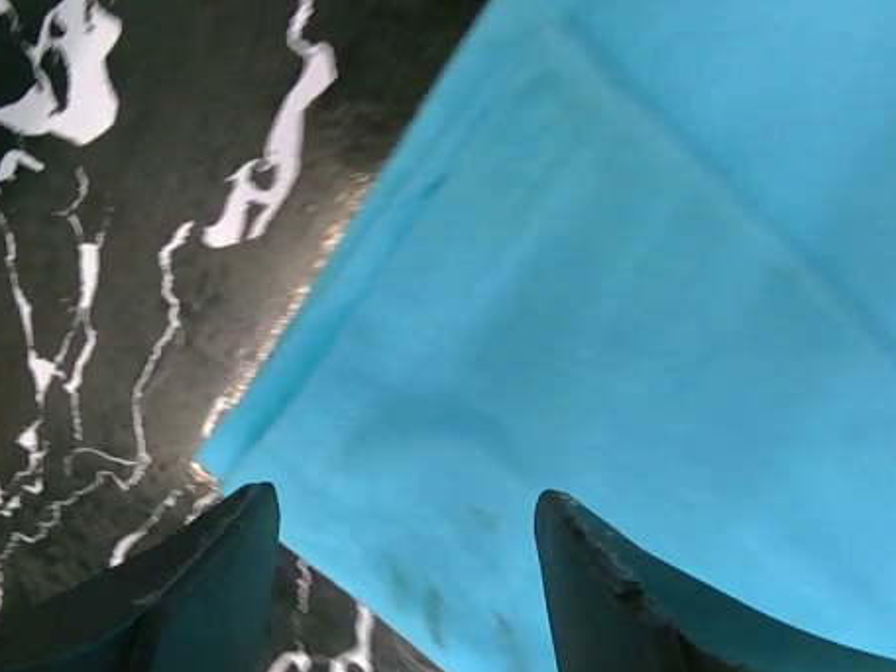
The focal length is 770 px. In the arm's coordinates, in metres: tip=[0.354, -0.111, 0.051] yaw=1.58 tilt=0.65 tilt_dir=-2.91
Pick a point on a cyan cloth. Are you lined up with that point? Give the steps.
Cyan cloth: pixel (690, 262)
Where the gripper would land if lowered straight down: (433, 459)
Error right in the image ≈ 0.055 m
Error up in the image ≈ 0.047 m
Image right, in the arm's axes = (cos(yaw), sin(yaw)) = (cos(1.58), sin(1.58)) = (-0.009, 1.000)
Image up, in the arm's axes = (-sin(yaw), cos(yaw)) = (-1.000, -0.009)
Move = error right × image right + error up × image up = 0.055 × (-0.009, 1.000) + 0.047 × (-1.000, -0.009) = (-0.047, 0.055) m
New position = tip + move = (0.354, -0.111) + (-0.047, 0.055) = (0.307, -0.056) m
Length of the move = √((-0.047)² + 0.055²) = 0.072 m
Lined up (within 0.02 m)? 0.072 ≥ 0.02, so no
